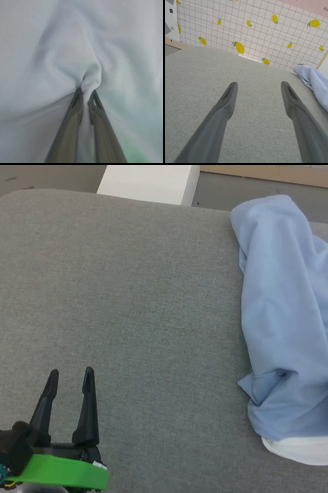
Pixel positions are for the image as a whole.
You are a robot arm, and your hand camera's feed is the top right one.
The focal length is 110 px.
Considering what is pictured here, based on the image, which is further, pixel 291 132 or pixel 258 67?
pixel 258 67

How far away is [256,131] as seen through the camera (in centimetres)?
20.6

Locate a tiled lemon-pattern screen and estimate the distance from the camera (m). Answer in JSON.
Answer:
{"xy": [257, 26], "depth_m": 0.836}

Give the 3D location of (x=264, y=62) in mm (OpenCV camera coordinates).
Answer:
(158, -168, 974)

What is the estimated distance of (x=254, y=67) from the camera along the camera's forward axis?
40.4 centimetres

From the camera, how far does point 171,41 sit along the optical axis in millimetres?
1108

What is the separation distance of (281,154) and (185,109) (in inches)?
7.45

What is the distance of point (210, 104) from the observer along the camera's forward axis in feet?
0.763

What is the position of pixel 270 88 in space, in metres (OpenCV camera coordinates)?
(0.067, 0.020, 0.310)

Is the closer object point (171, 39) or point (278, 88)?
point (278, 88)

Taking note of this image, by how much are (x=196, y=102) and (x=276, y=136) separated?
17.0 cm

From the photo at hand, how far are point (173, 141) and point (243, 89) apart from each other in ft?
0.552

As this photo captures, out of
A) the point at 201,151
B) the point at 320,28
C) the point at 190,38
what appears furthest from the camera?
the point at 190,38

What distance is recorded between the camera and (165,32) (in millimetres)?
1061

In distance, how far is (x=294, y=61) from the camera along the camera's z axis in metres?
0.907

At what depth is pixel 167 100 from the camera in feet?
0.738

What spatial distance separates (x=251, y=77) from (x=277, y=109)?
0.415ft

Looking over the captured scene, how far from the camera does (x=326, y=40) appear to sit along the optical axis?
0.764 metres
